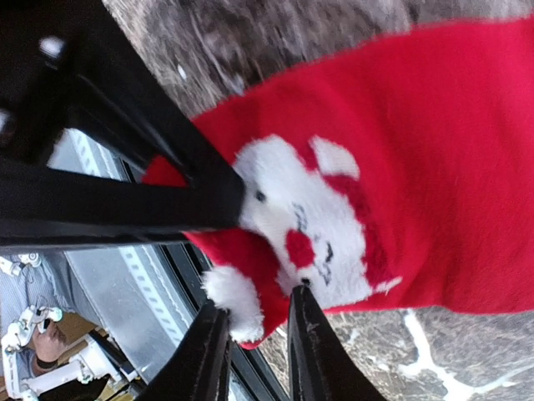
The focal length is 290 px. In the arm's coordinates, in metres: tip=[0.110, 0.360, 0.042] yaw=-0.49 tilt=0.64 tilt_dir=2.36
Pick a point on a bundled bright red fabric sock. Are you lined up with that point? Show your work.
Bundled bright red fabric sock: pixel (382, 156)
Where the gripper would land if lowered straight down: (262, 303)
Error right in the picture: about 0.022 m
Error up in the picture: about 0.042 m
Picture right, in the arm's axes = (cos(yaw), sin(yaw)) = (cos(-0.49), sin(-0.49)) = (0.882, -0.471)
Picture up, in the arm's axes = (-sin(yaw), cos(yaw)) = (0.471, 0.882)
Move = error right * picture right + error up * picture up = 0.022 * (0.882, -0.471) + 0.042 * (0.471, 0.882) = (0.039, 0.027) m
Target = tip + move = (0.110, 0.360) + (0.039, 0.027) = (0.149, 0.387) m
Distance to move = sqrt(0.039^2 + 0.027^2) = 0.047 m
Lined up (within 0.02 m)? 0.047 >= 0.02, so no
